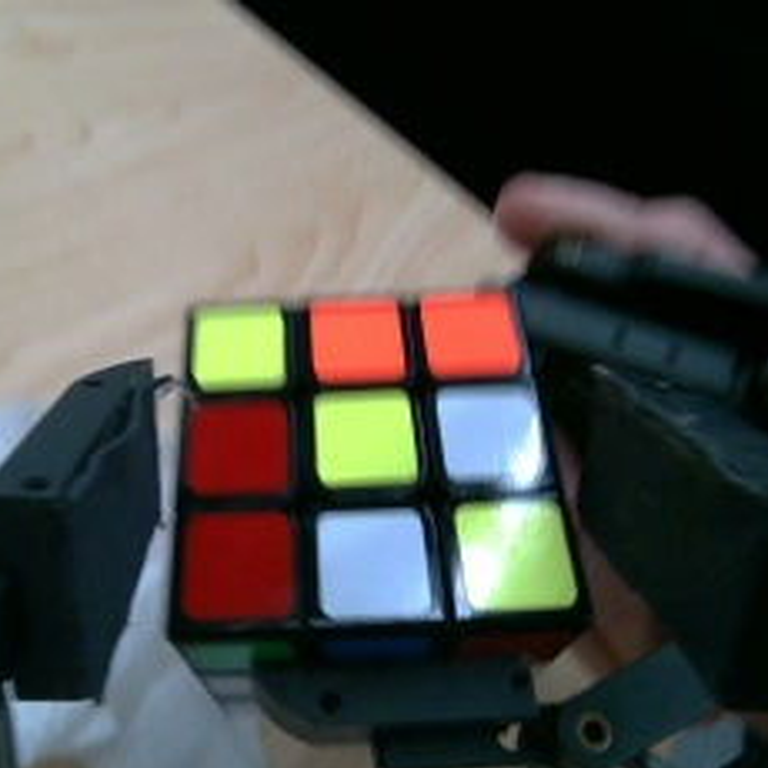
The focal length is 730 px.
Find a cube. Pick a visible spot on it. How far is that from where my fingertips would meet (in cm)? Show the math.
Where the fingertips would meet: pixel (364, 413), depth: about 11.2 cm
Cube: pixel (368, 465), depth: about 10.7 cm
Forward = object depth - fingertip depth = 10.7 - 11.2 = -0.5 cm
Right of the fingertips: about 0.0 cm
Down from the fingertips: about 0.8 cm
Straight-line distance = sqrt(forward^2 + right^2 + down^2) = sqrt((-0.5)^2 + 0.0^2 + 0.8^2) = 0.9 cm
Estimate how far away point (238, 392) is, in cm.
11.6
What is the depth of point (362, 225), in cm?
39.5
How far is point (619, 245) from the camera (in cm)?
15.1
